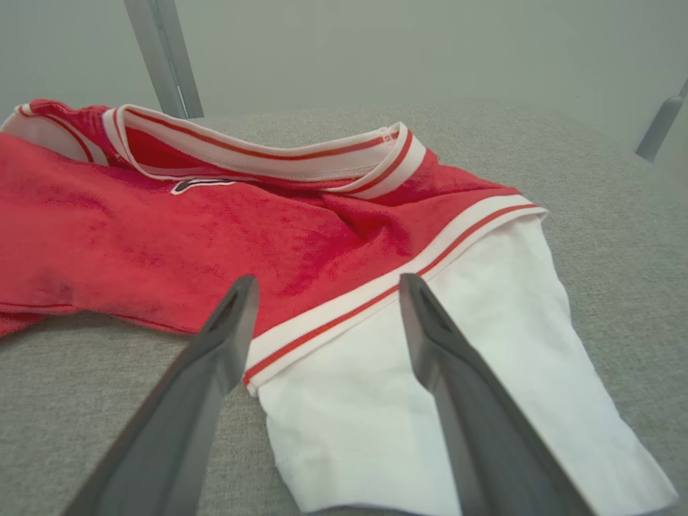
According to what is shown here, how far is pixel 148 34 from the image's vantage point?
0.515 m

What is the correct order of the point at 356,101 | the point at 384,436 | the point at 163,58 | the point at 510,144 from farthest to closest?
the point at 356,101 > the point at 163,58 > the point at 510,144 > the point at 384,436

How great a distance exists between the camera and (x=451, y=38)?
0.598 m

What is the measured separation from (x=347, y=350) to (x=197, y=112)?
61.4 cm

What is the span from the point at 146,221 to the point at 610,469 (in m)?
0.218

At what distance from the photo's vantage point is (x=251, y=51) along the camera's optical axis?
55.9 cm

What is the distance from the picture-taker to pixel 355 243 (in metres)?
0.190

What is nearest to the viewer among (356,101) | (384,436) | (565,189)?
(384,436)

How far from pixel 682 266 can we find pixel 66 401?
0.319 metres

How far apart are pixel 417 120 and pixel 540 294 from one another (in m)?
0.217

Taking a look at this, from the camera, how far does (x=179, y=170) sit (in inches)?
7.77

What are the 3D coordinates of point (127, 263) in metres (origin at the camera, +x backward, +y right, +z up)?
(-0.157, -0.101, -0.003)

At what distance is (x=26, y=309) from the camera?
140 mm

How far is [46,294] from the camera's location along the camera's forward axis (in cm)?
14.4

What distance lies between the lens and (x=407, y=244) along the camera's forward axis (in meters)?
0.180

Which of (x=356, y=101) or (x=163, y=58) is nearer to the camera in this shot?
(x=163, y=58)

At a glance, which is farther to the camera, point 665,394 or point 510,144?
point 510,144

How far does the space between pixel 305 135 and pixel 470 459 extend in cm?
28.1

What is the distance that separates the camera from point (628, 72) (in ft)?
2.259

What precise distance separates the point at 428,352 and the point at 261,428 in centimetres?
8.1

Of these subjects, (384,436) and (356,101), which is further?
(356,101)

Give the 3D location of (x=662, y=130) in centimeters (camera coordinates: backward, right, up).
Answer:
(-79.2, 69.2, 27.8)

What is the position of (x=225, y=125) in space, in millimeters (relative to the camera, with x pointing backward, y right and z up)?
(-321, -111, 125)
